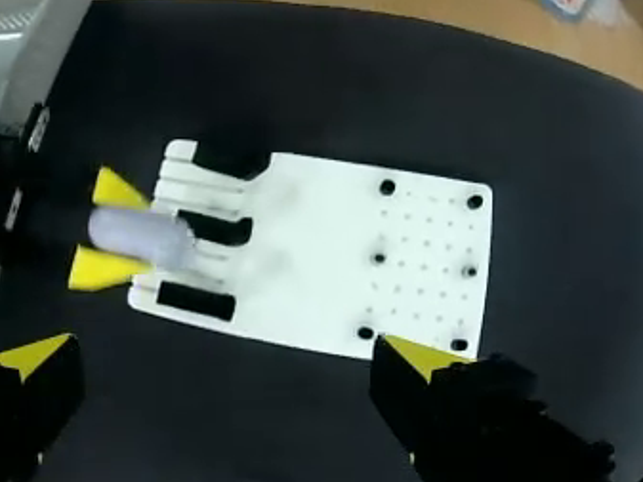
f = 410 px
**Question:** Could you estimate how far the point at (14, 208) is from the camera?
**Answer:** The point at (14, 208) sits about 18.1 centimeters away.

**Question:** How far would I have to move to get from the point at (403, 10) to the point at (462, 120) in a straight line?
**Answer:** approx 115.9 centimeters

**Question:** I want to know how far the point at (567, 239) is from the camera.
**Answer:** Close to 33.6 centimeters.

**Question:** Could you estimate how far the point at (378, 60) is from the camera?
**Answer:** Close to 37.0 centimeters.

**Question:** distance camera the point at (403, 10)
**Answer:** It's 126.3 centimeters away.

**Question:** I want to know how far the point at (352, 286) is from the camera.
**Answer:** Its depth is about 32.1 centimeters.

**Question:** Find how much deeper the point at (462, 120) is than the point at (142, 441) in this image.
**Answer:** Approximately 5.8 centimeters.

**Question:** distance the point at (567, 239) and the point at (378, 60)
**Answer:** The distance is about 25.5 centimeters.

